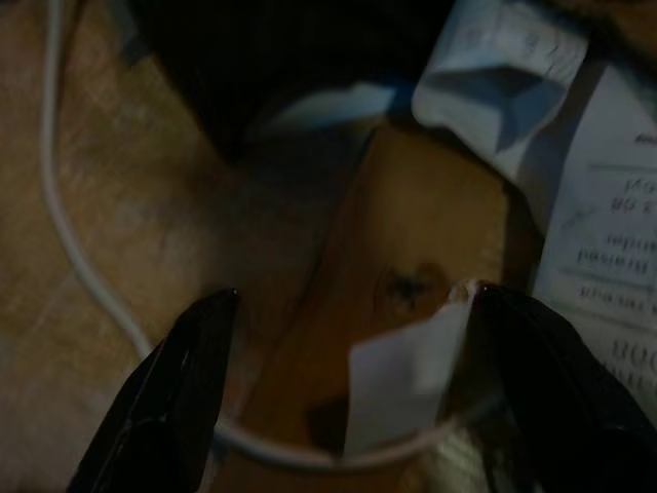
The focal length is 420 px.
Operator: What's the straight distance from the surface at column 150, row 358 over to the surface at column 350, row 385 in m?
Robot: About 0.049 metres, straight-line.
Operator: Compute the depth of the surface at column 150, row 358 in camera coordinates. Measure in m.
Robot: It's about 0.094 metres away.
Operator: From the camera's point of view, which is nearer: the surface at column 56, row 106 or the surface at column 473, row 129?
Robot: The surface at column 473, row 129, I think.
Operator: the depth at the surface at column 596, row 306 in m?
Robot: Maybe 0.084 metres.
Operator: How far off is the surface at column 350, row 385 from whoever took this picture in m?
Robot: Roughly 0.107 metres.
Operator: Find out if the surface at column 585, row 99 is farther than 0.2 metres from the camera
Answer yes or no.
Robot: no
